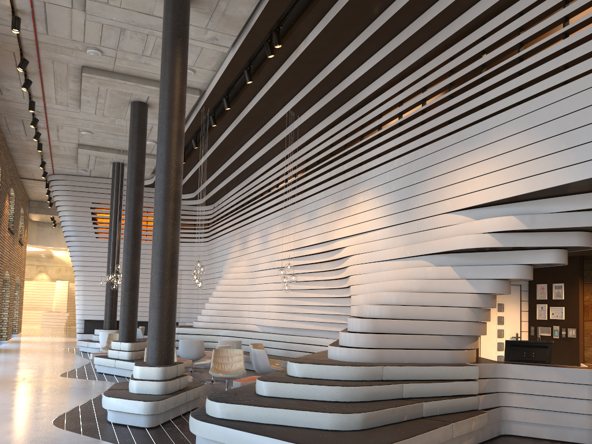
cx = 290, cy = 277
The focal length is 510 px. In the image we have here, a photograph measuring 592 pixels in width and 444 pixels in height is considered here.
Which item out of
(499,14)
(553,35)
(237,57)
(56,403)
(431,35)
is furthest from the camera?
(237,57)

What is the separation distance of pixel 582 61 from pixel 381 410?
162 inches

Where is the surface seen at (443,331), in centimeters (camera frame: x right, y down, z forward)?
(193, 68, 641)

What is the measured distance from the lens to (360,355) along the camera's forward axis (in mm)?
6151

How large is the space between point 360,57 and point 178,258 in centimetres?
435

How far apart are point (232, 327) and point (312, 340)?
345cm

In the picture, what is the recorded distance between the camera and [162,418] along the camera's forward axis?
651 cm

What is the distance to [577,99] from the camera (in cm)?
510

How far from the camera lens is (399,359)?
6.22 m

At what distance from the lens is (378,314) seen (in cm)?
664

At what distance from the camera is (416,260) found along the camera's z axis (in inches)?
288

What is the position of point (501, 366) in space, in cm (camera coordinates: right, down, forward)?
(271, 114, 653)

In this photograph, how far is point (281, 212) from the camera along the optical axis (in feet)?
40.4

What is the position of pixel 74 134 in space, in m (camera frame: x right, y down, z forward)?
(-5.93, -3.93, 14.04)

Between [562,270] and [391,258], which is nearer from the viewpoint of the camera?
[391,258]

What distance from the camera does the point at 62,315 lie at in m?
29.6

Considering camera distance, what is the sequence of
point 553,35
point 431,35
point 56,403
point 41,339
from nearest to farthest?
point 553,35 → point 431,35 → point 56,403 → point 41,339

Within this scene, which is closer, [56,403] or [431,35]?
[431,35]

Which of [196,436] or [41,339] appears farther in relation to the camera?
[41,339]

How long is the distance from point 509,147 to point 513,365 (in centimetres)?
271

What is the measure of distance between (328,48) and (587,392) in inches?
247

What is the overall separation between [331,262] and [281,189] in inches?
130

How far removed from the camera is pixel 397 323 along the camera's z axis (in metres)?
6.40
